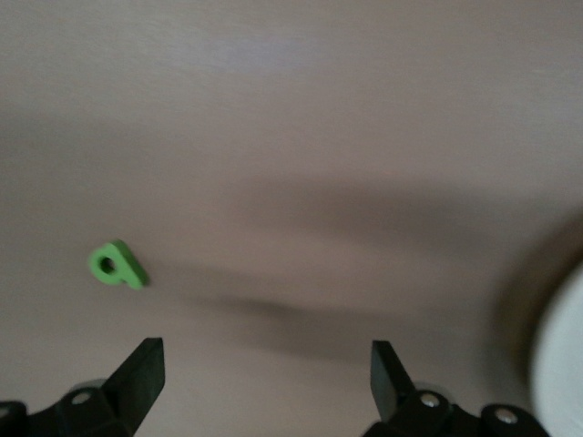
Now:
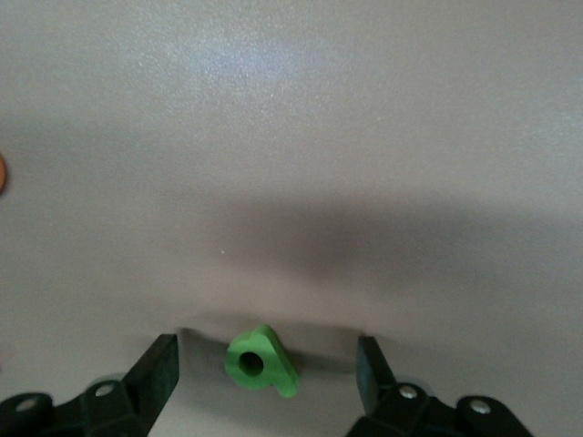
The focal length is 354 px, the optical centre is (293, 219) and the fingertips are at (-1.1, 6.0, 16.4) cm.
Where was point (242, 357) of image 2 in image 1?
[101, 261]
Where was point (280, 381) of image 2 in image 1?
[130, 278]
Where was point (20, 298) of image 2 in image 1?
out of view
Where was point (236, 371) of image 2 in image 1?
[96, 270]
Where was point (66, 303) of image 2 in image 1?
out of view
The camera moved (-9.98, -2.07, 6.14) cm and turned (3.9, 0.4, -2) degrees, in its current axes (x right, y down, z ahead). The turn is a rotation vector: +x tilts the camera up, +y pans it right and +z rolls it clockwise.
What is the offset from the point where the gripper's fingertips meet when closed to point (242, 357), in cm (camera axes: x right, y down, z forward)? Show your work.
In image 1: (101, 261)
Lens distortion: small
With the camera's turn undone = (101, 261) rotated by (-3.9, -0.4, 2) degrees = (94, 279)
Shift in x = 94 - 242 = -148 px
Pixels from centre = 94 - 293 = -199 px
Depth = (focal length · move right - pixels from centre · move ahead) / shift = (354 · (-9.98) - (-199) · 6.14) / (-148) = (-3532.92 - (-1221.86)) / (-148) = -2311.06 / (-148) = 15.6 cm
Right of the camera = (x - centre x) · depth / focal length = (242 - 293) · 15.6 / 354 = -2.2 cm
Down from the camera = (y - centre y) · depth / focal length = (357 - 219) · 15.6 / 354 = 6.1 cm
From the fingertips = (right, down, depth) - fingertips = (-2.2, 6.1, 15.6) - (-1.1, 6.0, 16.4) = (-1.1, 0.1, -0.8) cm
Would closing now pinch that exact spot? yes
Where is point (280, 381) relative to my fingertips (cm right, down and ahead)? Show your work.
In image 1: (130, 278)
Lens distortion: small
With the camera's turn undone = (130, 278) rotated by (-3.9, -0.4, 2) degrees = (122, 297)
Shift in x = 122 - 280 = -158 px
Pixels from centre = 122 - 293 = -171 px
Depth = (focal length · move right - pixels from centre · move ahead) / shift = (354 · (-9.98) - (-171) · 6.14) / (-158) = (-3532.92 - (-1049.94)) / (-158) = -2482.98 / (-158) = 15.7 cm
Right of the camera = (x - centre x) · depth / focal length = (280 - 293) · 15.7 / 354 = -0.6 cm
Down from the camera = (y - centre y) · depth / focal length = (381 - 219) · 15.7 / 354 = 7.2 cm
From the fingertips = (right, down, depth) - fingertips = (-0.6, 7.2, 15.7) - (-1.1, 6.0, 16.4) = (0.5, 1.2, -0.7) cm
Would closing now pinch that exact spot? maybe
